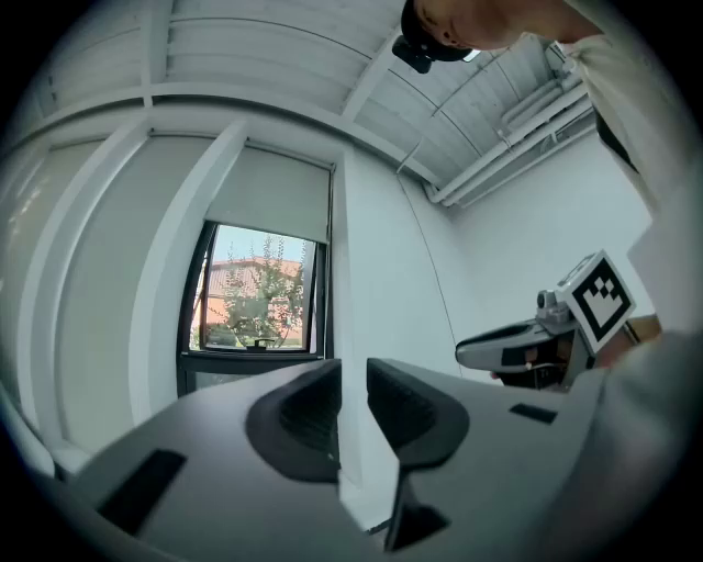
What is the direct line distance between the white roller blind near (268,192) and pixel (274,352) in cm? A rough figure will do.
It's about 100 centimetres.

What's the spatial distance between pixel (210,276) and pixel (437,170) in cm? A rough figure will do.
Straight line: 227 centimetres.

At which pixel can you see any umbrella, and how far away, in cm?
The camera can't see the umbrella from here.

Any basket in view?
no

